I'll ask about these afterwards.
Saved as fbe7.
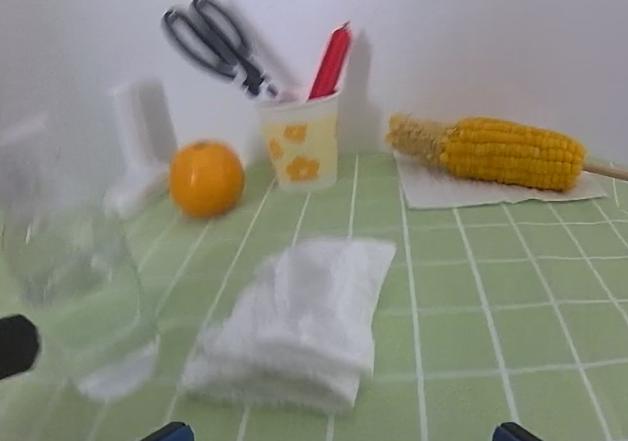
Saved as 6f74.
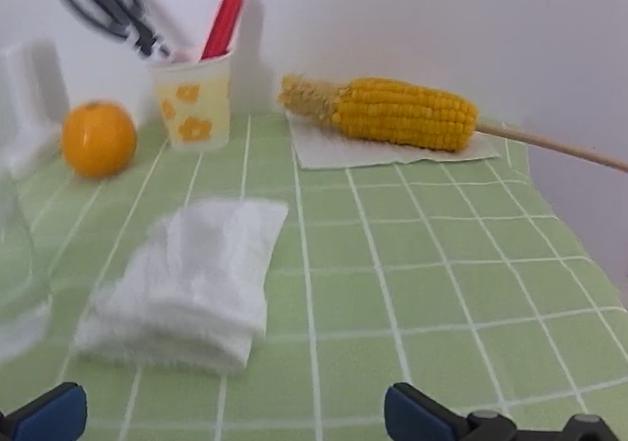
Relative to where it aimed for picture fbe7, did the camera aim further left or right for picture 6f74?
right
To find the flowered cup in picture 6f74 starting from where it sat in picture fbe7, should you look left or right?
left
